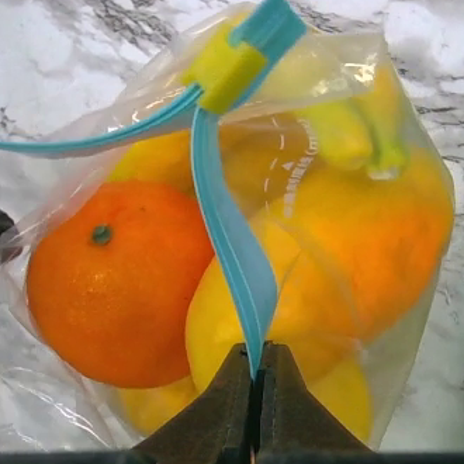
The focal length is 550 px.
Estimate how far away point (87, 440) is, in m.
0.355
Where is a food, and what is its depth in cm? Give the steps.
Position in the image: (113, 274)
Endpoints: (95, 378), (137, 180)
Size in pixels = √((137 − 95)² + (378 − 180)²) = 202 px
Actual size ≈ 6.8 cm
Distance from the camera = focal length × actual size / size in pixels = 550 × 6.8 / 202 = 18.5 cm
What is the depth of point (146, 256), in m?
0.174
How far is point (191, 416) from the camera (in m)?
0.094
